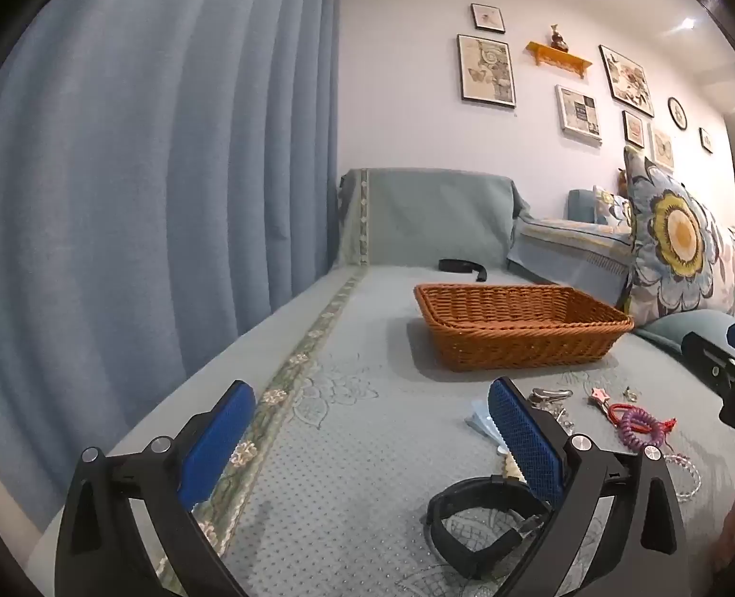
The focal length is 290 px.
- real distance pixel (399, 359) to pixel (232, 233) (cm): 47.4
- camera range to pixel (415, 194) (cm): 122.2
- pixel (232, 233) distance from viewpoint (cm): 59.6
